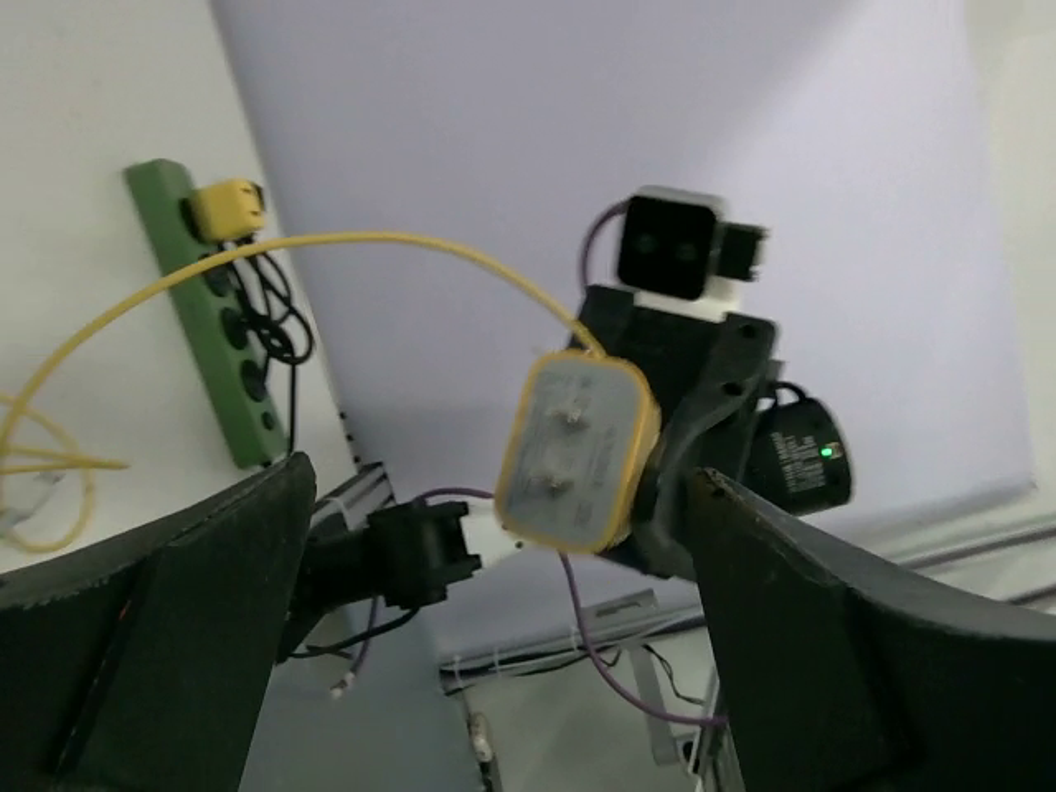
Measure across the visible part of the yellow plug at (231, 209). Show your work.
True size ≈ 5.4 cm
Endpoints: (194, 219), (263, 202)
Apparent size = sqrt((263 - 194)^2 + (219 - 202)^2) = 71 px
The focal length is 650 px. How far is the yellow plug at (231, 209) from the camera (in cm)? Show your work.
Distance from the camera = focal length * true size / apparent size = 650 * 5.4 / 71 = 49.4 cm
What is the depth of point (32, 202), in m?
0.39
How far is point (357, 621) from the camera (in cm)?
66.6
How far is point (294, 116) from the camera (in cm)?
82.0
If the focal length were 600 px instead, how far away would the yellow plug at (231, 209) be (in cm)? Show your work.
Distance from the camera = focal length * true size / apparent size = 600 * 5.4 / 71 = 45.6 cm
